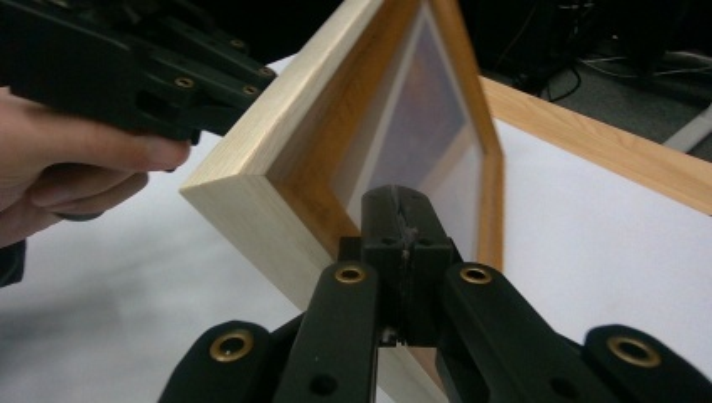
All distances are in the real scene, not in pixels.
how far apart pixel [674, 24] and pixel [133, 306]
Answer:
~178.2 cm
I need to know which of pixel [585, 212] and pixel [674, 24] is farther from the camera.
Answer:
pixel [674, 24]
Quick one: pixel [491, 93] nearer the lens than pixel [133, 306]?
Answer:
no
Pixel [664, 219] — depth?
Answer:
~28.3 cm
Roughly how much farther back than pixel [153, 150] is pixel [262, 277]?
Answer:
~13.9 cm
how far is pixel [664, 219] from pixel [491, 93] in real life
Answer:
~24.7 cm
